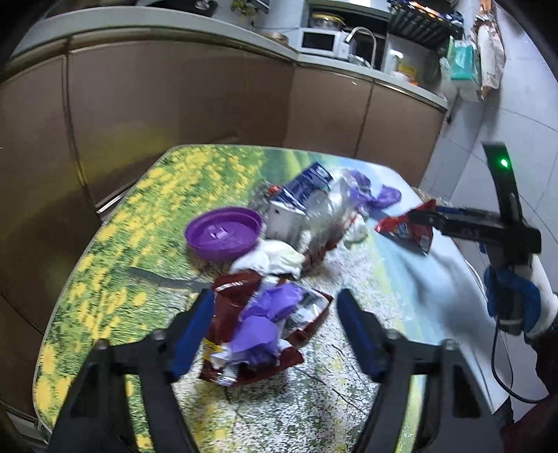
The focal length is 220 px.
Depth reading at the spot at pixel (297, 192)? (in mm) 258 mm
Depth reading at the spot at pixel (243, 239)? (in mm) 237 mm
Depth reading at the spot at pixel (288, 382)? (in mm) 138 mm
